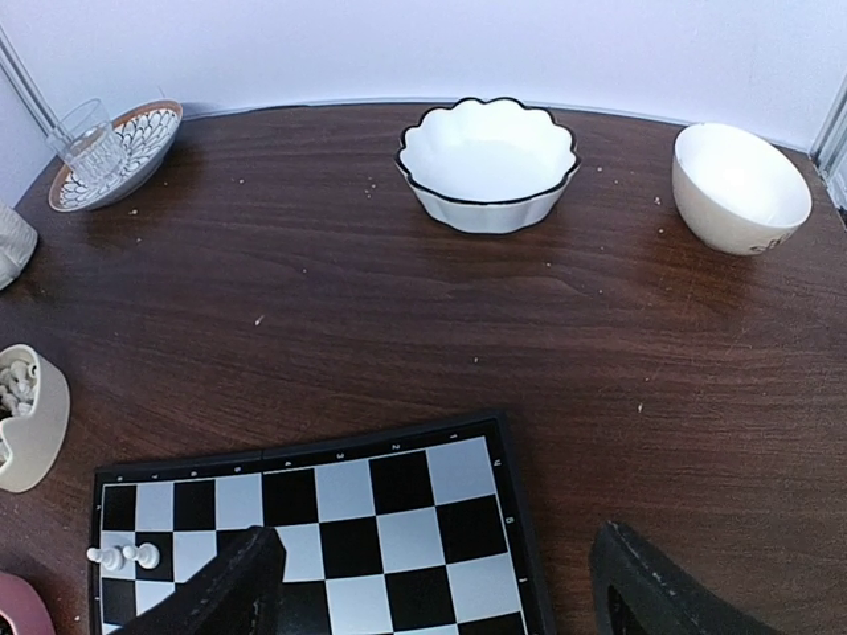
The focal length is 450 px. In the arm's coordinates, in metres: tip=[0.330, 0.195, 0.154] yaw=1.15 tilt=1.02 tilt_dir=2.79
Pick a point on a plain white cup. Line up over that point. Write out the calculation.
Plain white cup: at (743, 197)
Going straight down, the gripper lands at: (468, 570)
Gap right in the image ≈ 0.249 m
Gap up in the image ≈ 0.245 m
Image right, in the arm's axes = (cos(yaw), sin(yaw)) = (cos(1.15), sin(1.15)) = (0.408, 0.913)
Image up, in the arm's axes = (-sin(yaw), cos(yaw)) = (-0.913, 0.408)
Move = gap right · image right + gap up · image up = 0.249 · (0.408, 0.913) + 0.245 · (-0.913, 0.408) = (-0.122, 0.327) m
Target = tip + move = (0.330, 0.195) + (-0.122, 0.327) = (0.208, 0.522) m
Length of the move = √((-0.122)² + 0.327²) = 0.349 m
Lined up to begin with (within 0.02 m)? 0.349 ≥ 0.02, so no
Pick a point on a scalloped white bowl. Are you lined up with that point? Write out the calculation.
Scalloped white bowl: at (486, 166)
Going straight down, the gripper lands at: (468, 570)
Gap right in the image ≈ 0.032 m
Gap up in the image ≈ 0.303 m
Image right, in the arm's axes = (cos(yaw), sin(yaw)) = (cos(1.15), sin(1.15)) = (0.408, 0.913)
Image up, in the arm's axes = (-sin(yaw), cos(yaw)) = (-0.913, 0.408)
Move = gap right · image right + gap up · image up = 0.032 · (0.408, 0.913) + 0.303 · (-0.913, 0.408) = (-0.264, 0.153) m
Target = tip + move = (0.330, 0.195) + (-0.264, 0.153) = (0.066, 0.348) m
Length of the move = √((-0.264)² + 0.153²) = 0.305 m
Lined up (within 0.02 m)? 0.305 ≥ 0.02, so no
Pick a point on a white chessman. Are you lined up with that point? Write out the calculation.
White chessman: at (146, 554)
Going straight down, the gripper lands at: (468, 570)
Gap right in the image ≈ -0.188 m
Gap up in the image ≈ -0.008 m (as if seen from straight overhead; perspective puts the point's pixel above the landing spot)
Image right, in the arm's axes = (cos(yaw), sin(yaw)) = (cos(1.15), sin(1.15)) = (0.408, 0.913)
Image up, in the arm's axes = (-sin(yaw), cos(yaw)) = (-0.913, 0.408)
Move = gap right · image right + gap up · image up = -0.188 · (0.408, 0.913) + (-0.008) · (-0.913, 0.408) = (-0.069, -0.175) m
Target = tip + move = (0.330, 0.195) + (-0.069, -0.175) = (0.261, 0.020) m
Length of the move = √((-0.069)² + (-0.175)²) = 0.188 m
Lined up (within 0.02 m)? 0.188 ≥ 0.02, so no
